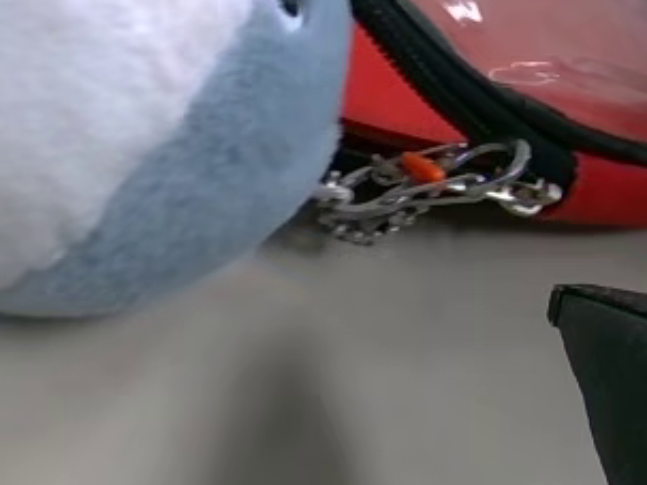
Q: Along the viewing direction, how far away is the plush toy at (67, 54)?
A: 0.094 m
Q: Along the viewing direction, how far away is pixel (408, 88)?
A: 0.141 m
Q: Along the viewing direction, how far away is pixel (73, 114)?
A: 0.095 m
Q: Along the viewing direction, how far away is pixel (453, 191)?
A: 0.145 m
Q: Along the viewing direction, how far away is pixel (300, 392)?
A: 0.138 m
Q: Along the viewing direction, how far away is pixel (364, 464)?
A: 0.133 m
